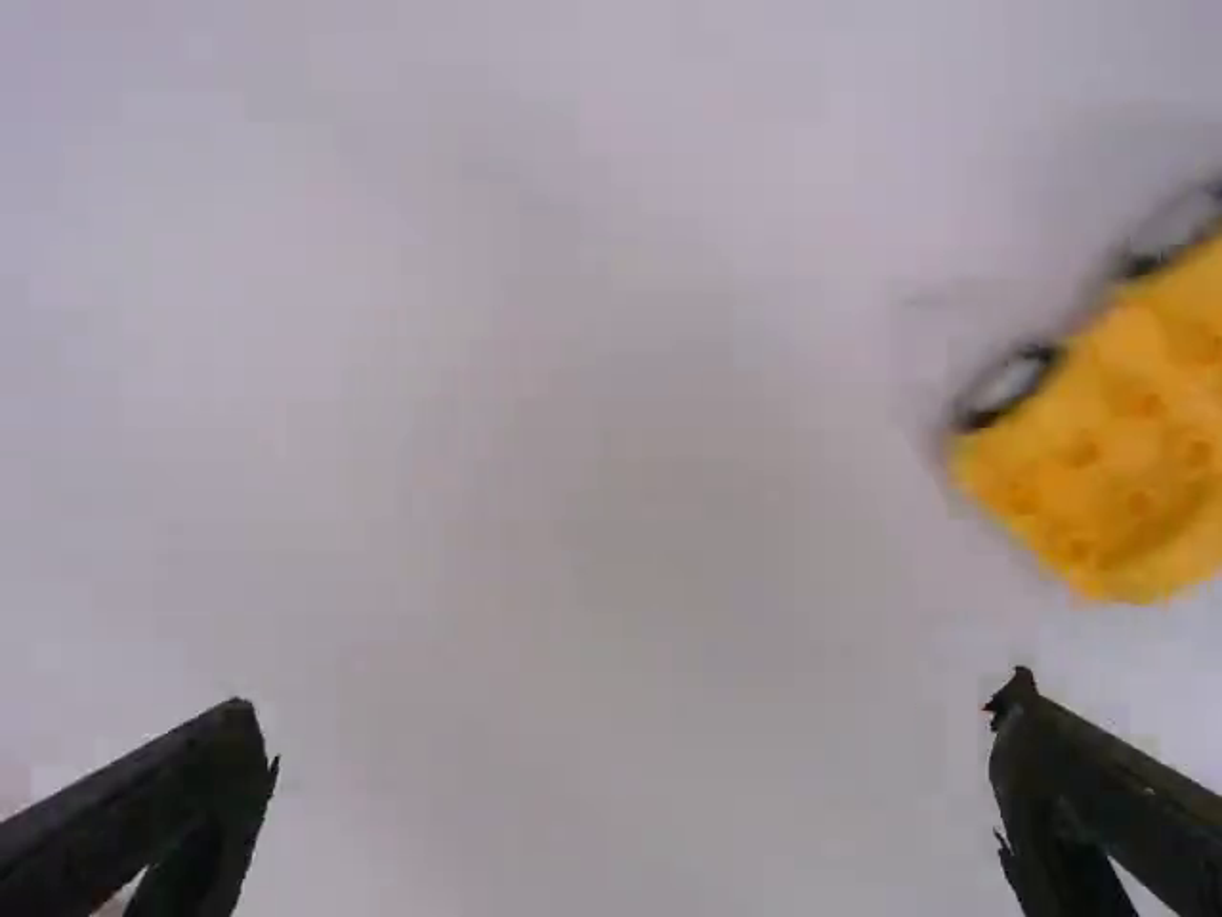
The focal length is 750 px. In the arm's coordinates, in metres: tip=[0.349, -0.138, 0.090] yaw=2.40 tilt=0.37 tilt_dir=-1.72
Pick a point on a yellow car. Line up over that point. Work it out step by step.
Yellow car: pixel (1089, 438)
Spot straight below the gripper: (719, 524)
Gap right in the image ~ 0.085 m
Gap up in the image ~ 0.028 m
Image right, in the arm's axes = (cos(yaw), sin(yaw)) = (cos(2.40), sin(2.40)) = (-0.737, 0.675)
Image up, in the arm's axes = (-sin(yaw), cos(yaw)) = (-0.675, -0.737)
Move = gap right * image right + gap up * image up = 0.085 * (-0.737, 0.675) + 0.028 * (-0.675, -0.737) = (-0.082, 0.037) m
Target = tip + move = (0.349, -0.138) + (-0.082, 0.037) = (0.267, -0.101) m
Distance to move = sqrt((-0.082)**2 + 0.037**2) = 0.090 m
Lined up already (within 0.02 m)? 0.090 >= 0.02, so no
